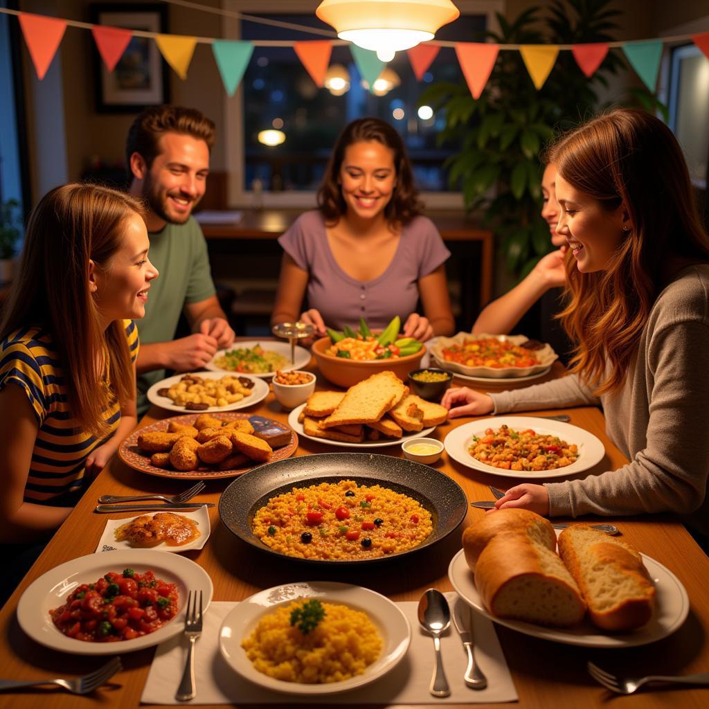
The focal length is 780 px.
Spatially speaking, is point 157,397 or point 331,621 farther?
point 157,397

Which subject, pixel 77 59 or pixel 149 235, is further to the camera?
pixel 77 59

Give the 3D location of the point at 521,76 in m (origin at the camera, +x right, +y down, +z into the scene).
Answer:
(0.99, -1.64, 4.59)

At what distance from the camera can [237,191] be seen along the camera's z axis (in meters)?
6.38

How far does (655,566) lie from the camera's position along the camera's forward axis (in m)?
1.20

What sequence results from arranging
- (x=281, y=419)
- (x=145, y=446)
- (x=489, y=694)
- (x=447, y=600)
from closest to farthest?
(x=489, y=694) < (x=447, y=600) < (x=145, y=446) < (x=281, y=419)

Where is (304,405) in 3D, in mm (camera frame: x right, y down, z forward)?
(-122, 126, 1923)

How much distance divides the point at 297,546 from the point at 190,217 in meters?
2.06

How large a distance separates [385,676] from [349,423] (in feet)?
2.56

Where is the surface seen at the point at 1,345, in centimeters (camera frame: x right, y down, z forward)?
(-75, -2, 166)

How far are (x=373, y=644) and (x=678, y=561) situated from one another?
56cm

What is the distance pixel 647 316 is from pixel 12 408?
4.23 feet

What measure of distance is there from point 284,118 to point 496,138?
282 centimetres

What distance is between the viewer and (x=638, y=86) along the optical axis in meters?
5.66

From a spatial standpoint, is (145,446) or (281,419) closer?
(145,446)

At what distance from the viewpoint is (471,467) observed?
1615 millimetres

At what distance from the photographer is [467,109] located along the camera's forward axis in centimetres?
452

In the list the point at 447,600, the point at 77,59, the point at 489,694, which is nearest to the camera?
the point at 489,694

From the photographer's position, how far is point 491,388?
2201mm

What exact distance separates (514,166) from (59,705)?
4170mm

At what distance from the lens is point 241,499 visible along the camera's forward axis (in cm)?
141

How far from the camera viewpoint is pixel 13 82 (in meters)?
4.98

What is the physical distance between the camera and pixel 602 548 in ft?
3.73
